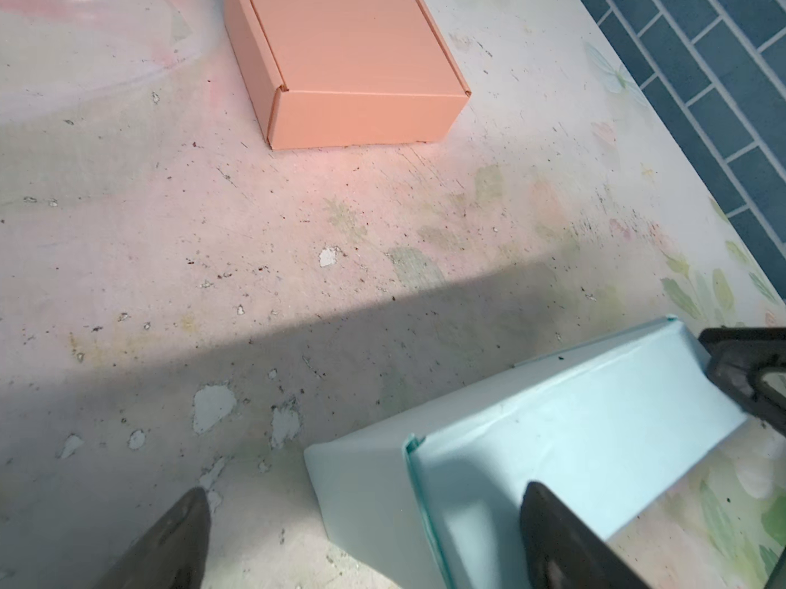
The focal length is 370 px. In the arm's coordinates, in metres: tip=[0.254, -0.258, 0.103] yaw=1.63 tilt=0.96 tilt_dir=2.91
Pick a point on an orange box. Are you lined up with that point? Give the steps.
Orange box: pixel (351, 75)
Spot straight below the gripper: (275, 491)
Error right in the picture ~ 0.018 m
Error up in the picture ~ 0.218 m
Picture right, in the arm's axes = (cos(yaw), sin(yaw)) = (cos(1.63), sin(1.63)) = (-0.059, 0.998)
Picture up, in the arm's axes = (-sin(yaw), cos(yaw)) = (-0.998, -0.059)
Move = error right * picture right + error up * picture up = 0.018 * (-0.059, 0.998) + 0.218 * (-0.998, -0.059) = (-0.219, 0.005) m
Goal = tip + move = (0.254, -0.258) + (-0.219, 0.005) = (0.035, -0.253) m
Distance to move = sqrt((-0.219)**2 + 0.005**2) = 0.219 m
Lined up (within 0.02 m)? 0.219 >= 0.02, so no
